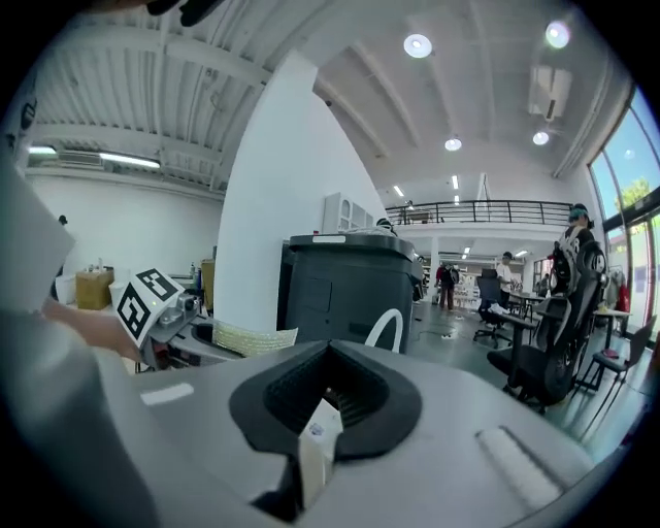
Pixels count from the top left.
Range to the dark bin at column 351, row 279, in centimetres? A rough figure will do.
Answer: It's 52 centimetres away.
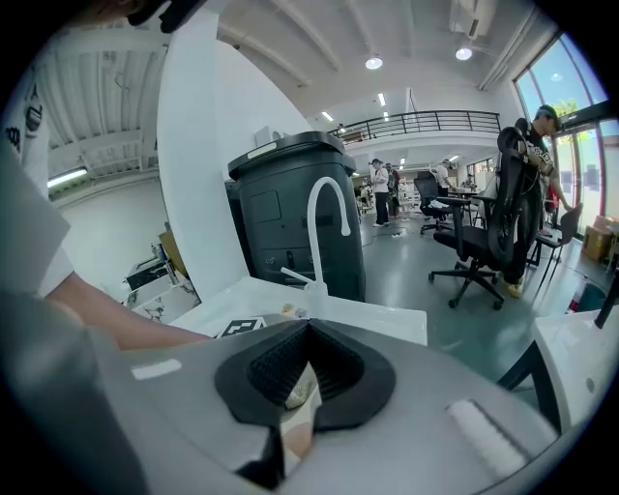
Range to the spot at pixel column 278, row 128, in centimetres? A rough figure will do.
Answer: It's 183 centimetres away.
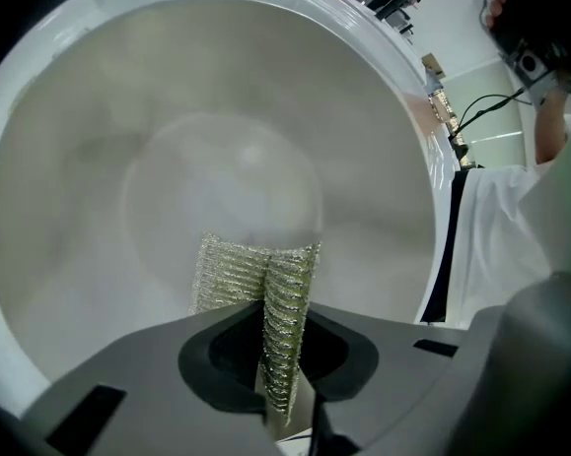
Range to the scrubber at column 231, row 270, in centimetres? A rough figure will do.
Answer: It's 11 centimetres away.
